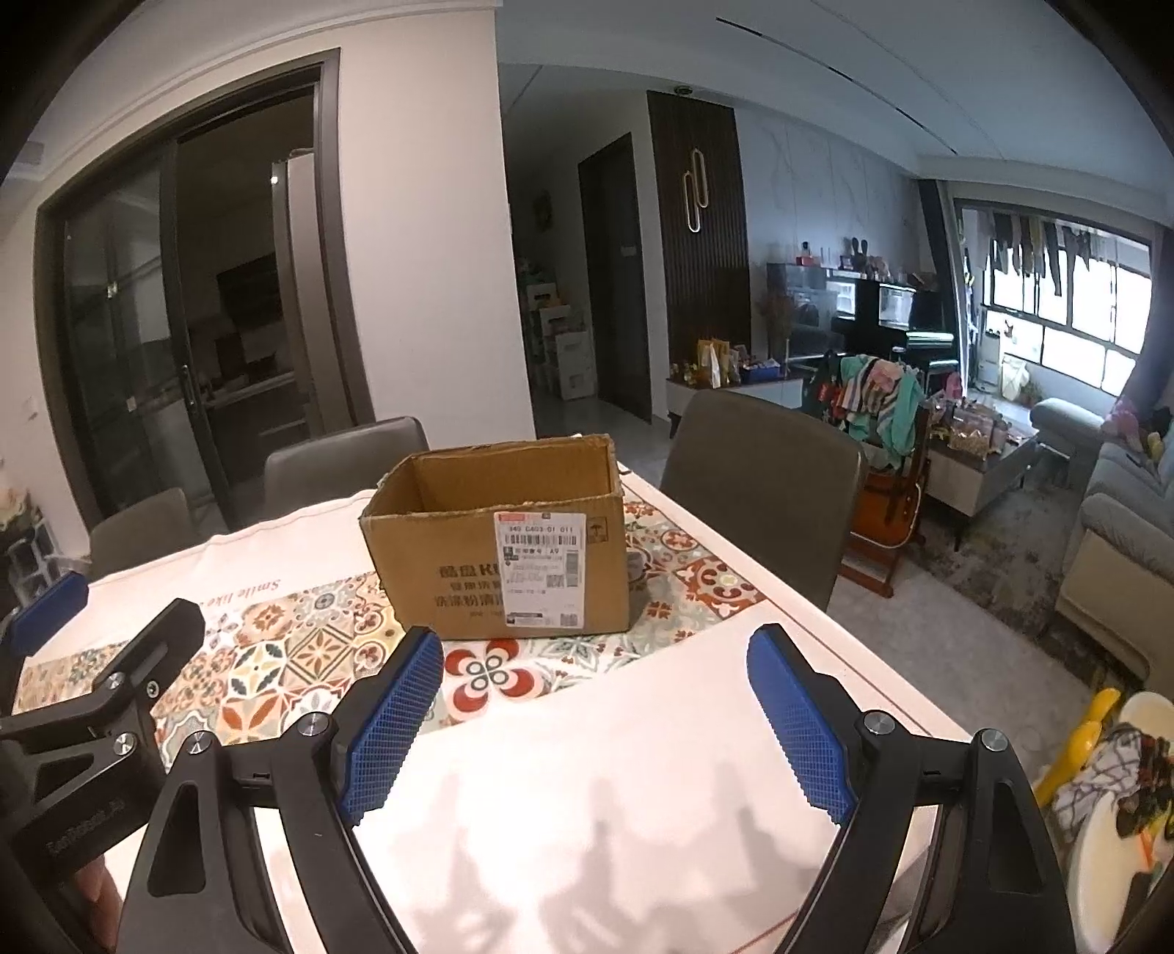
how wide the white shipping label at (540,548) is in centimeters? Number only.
7.2
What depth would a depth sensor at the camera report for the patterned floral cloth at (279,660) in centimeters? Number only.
39.7
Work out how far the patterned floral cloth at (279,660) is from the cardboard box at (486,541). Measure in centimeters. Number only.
30.4
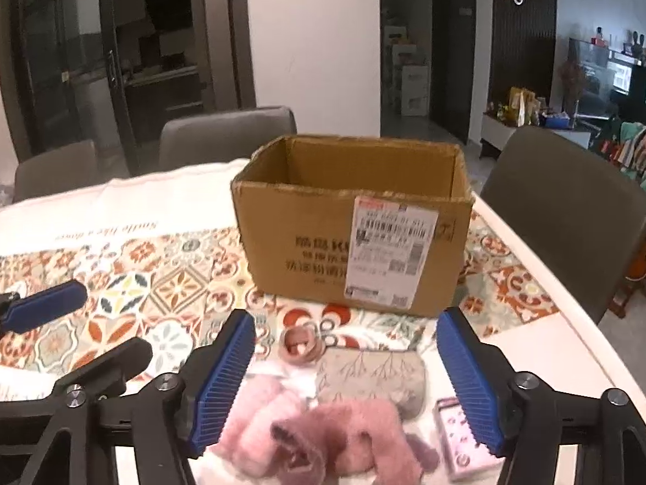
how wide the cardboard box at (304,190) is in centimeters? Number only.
22.3
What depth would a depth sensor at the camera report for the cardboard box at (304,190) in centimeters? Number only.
29.9
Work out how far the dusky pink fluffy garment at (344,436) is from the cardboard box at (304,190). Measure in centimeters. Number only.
20.7
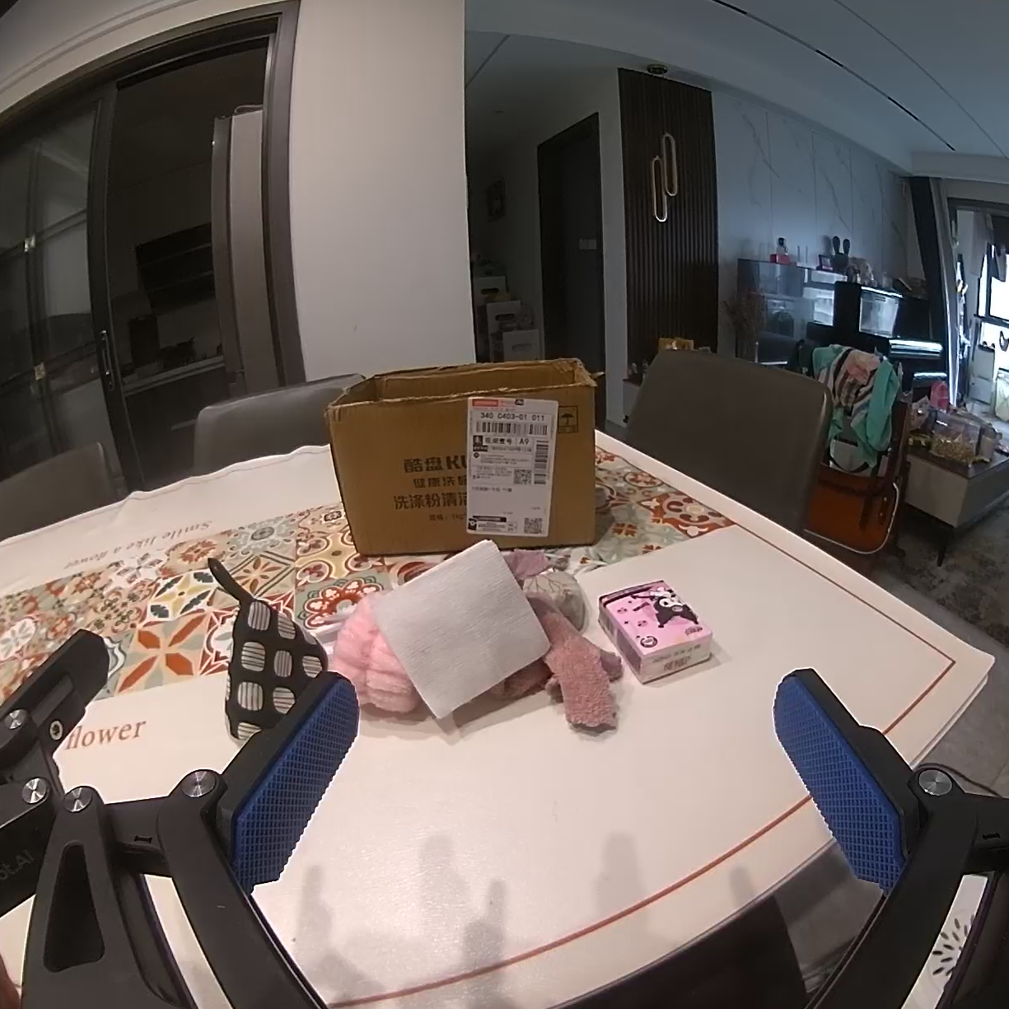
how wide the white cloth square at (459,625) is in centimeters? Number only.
7.9
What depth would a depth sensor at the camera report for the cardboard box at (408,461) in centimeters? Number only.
41.6
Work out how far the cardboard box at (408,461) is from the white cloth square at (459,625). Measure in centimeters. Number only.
19.5
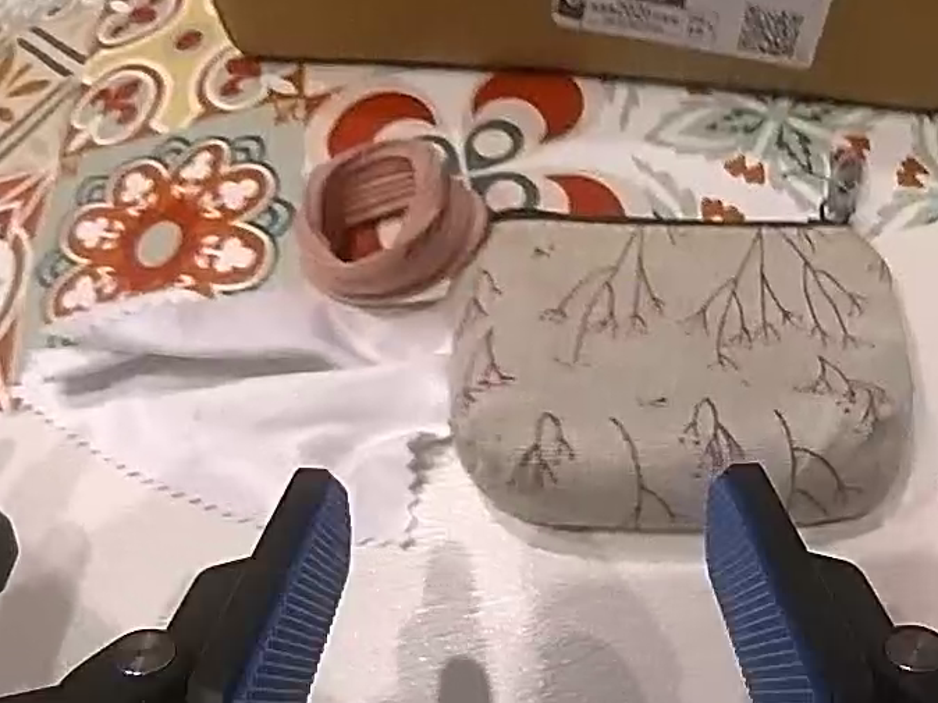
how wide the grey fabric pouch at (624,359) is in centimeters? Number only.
9.4
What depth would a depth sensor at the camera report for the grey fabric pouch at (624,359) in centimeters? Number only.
17.2
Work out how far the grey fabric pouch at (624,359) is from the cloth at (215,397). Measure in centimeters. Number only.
9.5
